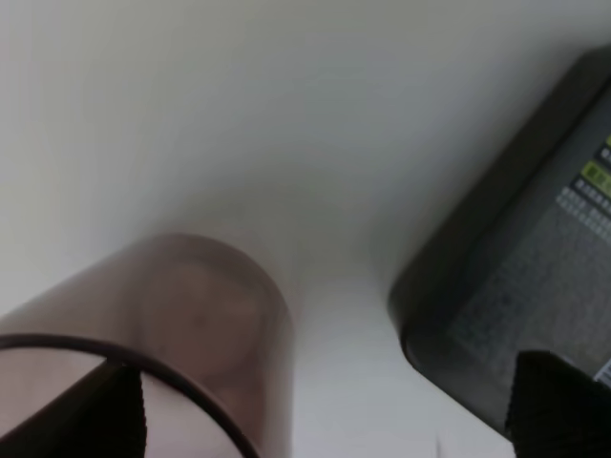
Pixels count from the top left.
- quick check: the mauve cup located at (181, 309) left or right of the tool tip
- Left.
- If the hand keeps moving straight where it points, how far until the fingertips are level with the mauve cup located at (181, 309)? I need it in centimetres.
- 5.4 cm.
